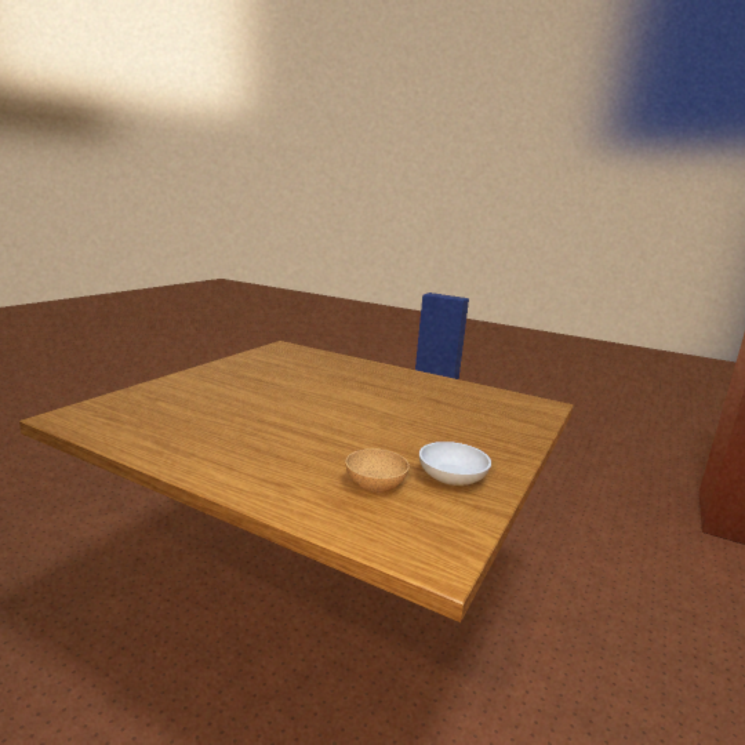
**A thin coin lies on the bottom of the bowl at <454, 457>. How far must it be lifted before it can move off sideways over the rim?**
Approximately 0.032 meters.

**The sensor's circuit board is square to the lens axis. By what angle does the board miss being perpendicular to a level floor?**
Approximately 18 deg.

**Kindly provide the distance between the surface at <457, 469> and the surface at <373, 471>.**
Approximately 0.151 meters.

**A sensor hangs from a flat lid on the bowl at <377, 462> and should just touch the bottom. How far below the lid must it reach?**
Approximately 0.032 meters.

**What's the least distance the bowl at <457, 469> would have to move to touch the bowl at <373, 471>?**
Approximately 0.025 meters.

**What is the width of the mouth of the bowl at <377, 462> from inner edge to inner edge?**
Approximately 0.101 meters.

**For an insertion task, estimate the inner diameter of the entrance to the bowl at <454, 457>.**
Approximately 0.114 meters.

